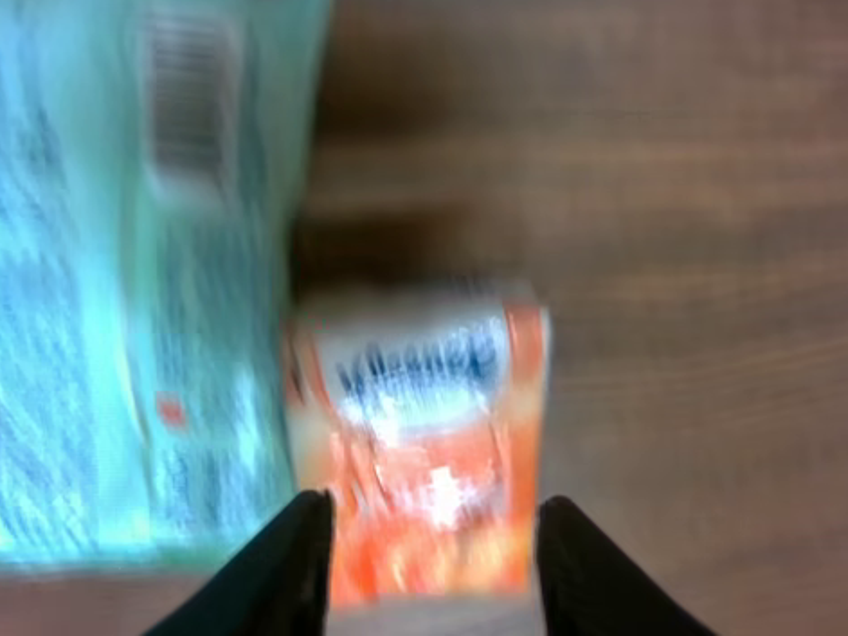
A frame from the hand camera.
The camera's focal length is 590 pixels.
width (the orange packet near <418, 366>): 4.7 centimeters
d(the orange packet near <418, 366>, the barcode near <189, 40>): 6.5 centimeters
